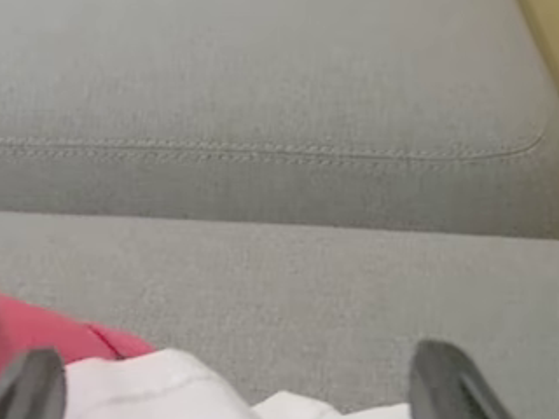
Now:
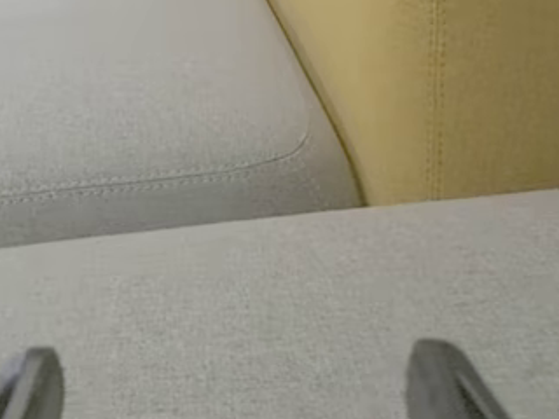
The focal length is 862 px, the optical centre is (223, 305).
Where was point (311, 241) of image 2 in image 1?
out of view
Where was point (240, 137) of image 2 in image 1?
[470, 121]
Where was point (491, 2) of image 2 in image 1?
out of view
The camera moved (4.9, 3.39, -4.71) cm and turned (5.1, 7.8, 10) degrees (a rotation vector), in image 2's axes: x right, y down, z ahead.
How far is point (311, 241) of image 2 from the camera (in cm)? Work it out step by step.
Same point in image 1: out of view, so can't triangulate
Depth by eye ≈ 37.8 cm
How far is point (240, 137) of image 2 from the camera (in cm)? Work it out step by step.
Same point in image 1: (470, 121)
Lens distortion: small
Corrected for the turn = (470, 121) rotated by (-5.1, -7.8, -10) degrees = (317, 175)
Parallax in x = 317 - 240 = 77 px
Pixels from centre = 317 - 223 = 94 px
Depth = (focal length * move right - pixels from centre * move ahead) / parallax = (862 * 4.9 - 94 * (-4.71)) / 77 = (4223.8 - (-442.74)) / 77 = 4666.54 / 77 = 60.6 cm
